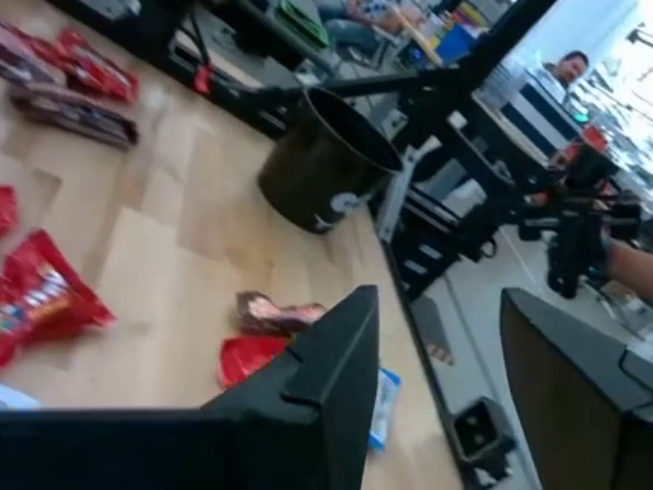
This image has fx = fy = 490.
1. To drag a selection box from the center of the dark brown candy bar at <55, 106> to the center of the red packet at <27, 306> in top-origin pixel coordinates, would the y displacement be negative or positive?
positive
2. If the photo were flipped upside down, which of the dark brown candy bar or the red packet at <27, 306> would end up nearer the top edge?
the red packet
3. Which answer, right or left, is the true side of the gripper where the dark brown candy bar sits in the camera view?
left
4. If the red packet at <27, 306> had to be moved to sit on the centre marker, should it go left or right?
right
